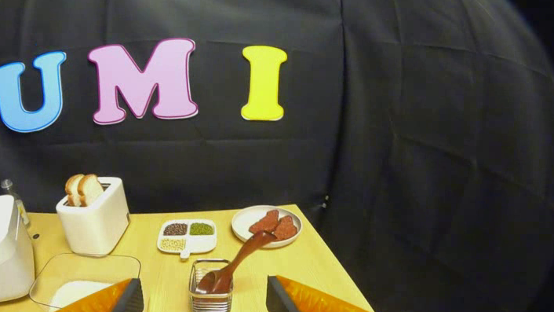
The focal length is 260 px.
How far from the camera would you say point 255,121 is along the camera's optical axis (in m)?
0.89

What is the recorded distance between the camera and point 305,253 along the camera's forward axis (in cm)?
59.1

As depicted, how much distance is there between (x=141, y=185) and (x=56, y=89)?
0.51 metres

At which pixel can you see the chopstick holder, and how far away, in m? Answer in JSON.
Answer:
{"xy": [211, 299], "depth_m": 0.349}

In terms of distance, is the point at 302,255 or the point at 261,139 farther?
the point at 261,139

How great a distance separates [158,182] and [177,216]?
0.17 meters

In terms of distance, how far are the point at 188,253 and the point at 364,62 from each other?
95.7cm

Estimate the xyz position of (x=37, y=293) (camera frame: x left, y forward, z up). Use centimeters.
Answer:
(47.7, 26.5, -34.0)

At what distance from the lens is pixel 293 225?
694mm

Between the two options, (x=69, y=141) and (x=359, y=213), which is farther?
(x=359, y=213)

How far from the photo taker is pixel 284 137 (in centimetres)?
94.5

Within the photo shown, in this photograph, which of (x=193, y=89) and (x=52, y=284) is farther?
(x=193, y=89)

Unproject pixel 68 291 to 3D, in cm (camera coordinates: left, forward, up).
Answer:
(40.9, 31.5, -32.8)

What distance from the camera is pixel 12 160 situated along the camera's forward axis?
0.54 m

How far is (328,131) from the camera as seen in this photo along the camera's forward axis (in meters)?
1.02

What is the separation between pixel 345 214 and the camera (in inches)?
39.85

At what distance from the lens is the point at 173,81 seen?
739 mm

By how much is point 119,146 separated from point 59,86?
1.136ft
